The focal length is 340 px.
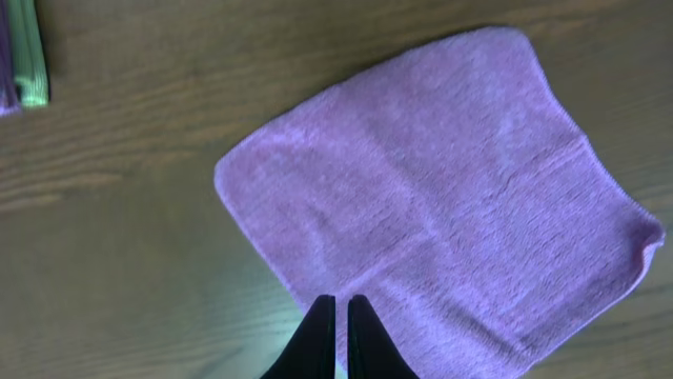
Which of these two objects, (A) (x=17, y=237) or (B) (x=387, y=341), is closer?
(B) (x=387, y=341)

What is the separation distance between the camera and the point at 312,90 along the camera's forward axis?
308mm

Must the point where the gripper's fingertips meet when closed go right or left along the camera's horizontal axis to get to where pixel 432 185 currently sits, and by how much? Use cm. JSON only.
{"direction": "right", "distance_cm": 8.3}

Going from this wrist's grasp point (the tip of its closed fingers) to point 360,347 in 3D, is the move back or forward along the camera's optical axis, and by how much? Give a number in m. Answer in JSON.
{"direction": "back", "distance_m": 0.031}

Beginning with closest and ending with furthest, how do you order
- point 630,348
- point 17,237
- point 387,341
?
1. point 387,341
2. point 630,348
3. point 17,237

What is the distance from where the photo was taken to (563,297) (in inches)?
11.54

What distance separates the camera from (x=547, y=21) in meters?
0.30

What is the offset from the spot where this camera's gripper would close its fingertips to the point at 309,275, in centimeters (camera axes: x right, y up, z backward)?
(-2.5, -4.2, -20.9)

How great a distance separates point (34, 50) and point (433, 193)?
38.2cm

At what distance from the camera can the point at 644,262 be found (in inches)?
11.34

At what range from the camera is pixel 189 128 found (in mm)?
313

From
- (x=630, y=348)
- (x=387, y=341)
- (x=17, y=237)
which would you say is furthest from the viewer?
(x=17, y=237)

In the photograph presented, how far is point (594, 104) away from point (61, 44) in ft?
1.61

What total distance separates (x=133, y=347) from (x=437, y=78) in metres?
0.37

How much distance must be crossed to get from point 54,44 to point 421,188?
0.37m

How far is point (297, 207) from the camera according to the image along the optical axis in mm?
305

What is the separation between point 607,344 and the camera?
0.959ft

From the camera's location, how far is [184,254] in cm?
31.2

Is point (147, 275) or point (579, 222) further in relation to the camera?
point (147, 275)

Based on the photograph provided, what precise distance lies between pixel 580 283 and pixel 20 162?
0.52 metres

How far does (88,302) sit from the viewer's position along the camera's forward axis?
0.32 metres

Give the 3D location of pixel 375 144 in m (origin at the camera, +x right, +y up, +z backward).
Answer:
(0.033, 0.040, -0.303)

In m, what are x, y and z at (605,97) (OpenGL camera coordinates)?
(0.232, 0.081, -0.294)

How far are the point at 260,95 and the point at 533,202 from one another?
25.9 centimetres

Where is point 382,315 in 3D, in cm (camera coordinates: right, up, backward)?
(3.8, -11.1, -30.1)

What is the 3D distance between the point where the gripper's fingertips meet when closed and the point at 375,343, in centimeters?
3.1

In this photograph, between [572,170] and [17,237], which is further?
[17,237]
